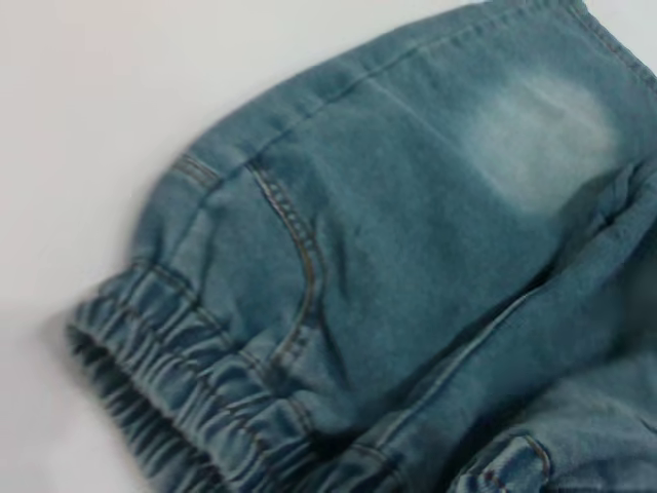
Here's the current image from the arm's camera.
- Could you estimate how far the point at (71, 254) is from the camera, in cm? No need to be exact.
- 27 cm, roughly.
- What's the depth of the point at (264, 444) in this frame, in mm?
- 245 mm, roughly.
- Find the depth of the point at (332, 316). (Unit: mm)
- Somewhere near 295 mm.
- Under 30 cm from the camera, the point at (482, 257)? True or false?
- False
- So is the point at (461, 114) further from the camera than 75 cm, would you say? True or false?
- False
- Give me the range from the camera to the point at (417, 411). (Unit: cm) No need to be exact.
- 28 cm or so.
